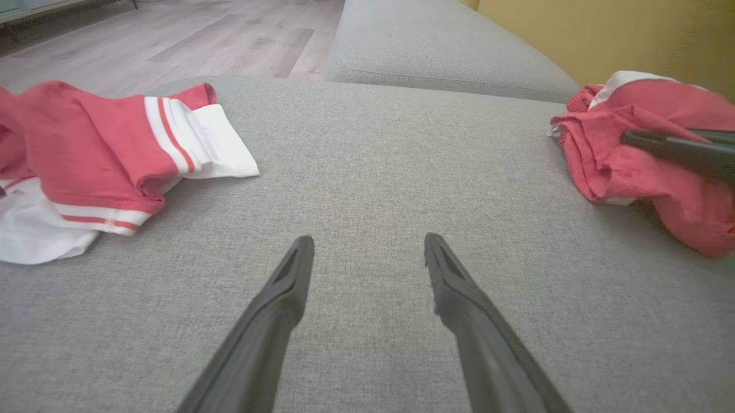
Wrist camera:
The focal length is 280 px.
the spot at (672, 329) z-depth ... 15.3 cm
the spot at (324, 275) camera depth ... 16.1 cm
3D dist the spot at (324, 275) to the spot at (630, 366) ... 17.0 cm
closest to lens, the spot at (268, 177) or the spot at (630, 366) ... the spot at (630, 366)
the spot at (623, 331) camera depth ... 15.1 cm
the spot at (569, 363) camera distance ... 13.9 cm
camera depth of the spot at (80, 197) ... 15.6 cm
